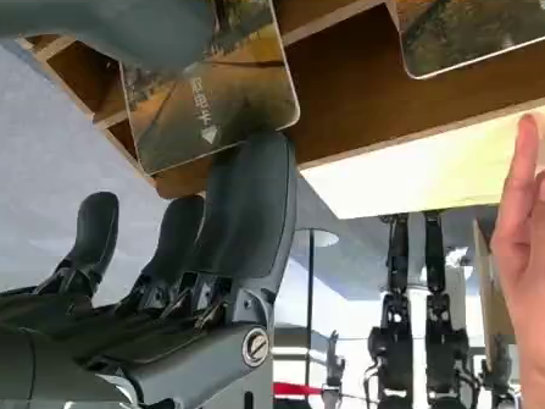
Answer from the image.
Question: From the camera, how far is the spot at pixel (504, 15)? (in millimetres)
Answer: It's about 91 millimetres away.

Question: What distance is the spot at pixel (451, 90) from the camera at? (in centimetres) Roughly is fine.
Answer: Approximately 12 centimetres.

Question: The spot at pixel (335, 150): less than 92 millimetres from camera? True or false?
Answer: False

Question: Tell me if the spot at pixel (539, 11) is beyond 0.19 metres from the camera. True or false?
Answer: False

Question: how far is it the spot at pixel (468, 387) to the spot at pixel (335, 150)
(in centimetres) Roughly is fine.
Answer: Estimated: 194 centimetres.

